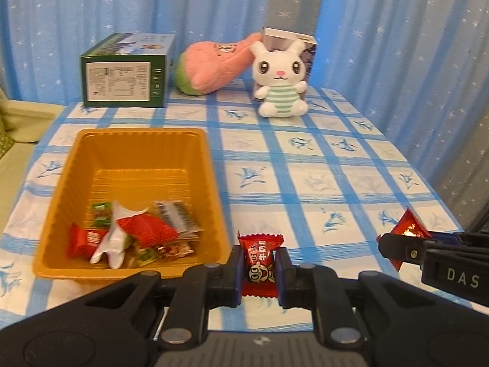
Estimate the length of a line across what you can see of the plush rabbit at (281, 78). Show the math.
Actual span: about 11.7 cm
Opposite edges: (254, 80), (304, 77)
Apparent span = sqrt((304 - 254)^2 + (80 - 77)^2) = 50 px
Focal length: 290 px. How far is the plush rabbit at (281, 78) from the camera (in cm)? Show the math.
Distance from the camera = focal length * actual span / apparent span = 290 * 11.7 / 50 = 67.9 cm
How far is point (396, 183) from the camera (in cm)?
57.0
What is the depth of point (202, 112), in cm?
64.6
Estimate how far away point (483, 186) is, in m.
1.098
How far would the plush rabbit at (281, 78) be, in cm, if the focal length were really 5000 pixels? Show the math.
Distance from the camera = focal length * actual span / apparent span = 5000 * 11.7 / 50 = 1170.0 cm
